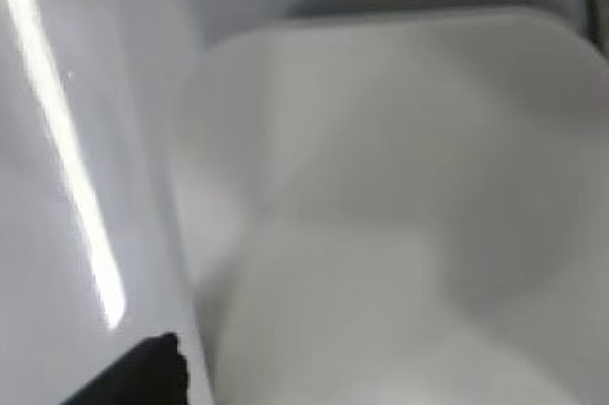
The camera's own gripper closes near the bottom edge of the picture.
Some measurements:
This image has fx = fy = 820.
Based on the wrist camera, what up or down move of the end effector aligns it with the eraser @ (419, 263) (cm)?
Up: 2.0 centimetres.

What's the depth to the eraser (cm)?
11.3 centimetres.

